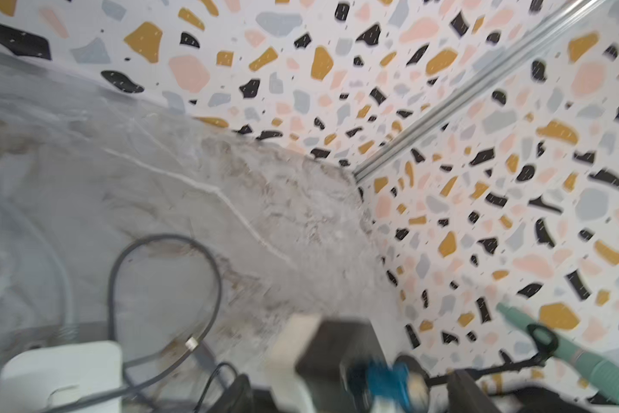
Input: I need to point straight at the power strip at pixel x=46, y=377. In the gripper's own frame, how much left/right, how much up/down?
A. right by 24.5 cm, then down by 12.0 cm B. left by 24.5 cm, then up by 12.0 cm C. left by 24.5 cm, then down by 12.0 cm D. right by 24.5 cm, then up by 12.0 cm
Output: C
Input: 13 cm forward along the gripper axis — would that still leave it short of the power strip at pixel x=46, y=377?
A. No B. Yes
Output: A
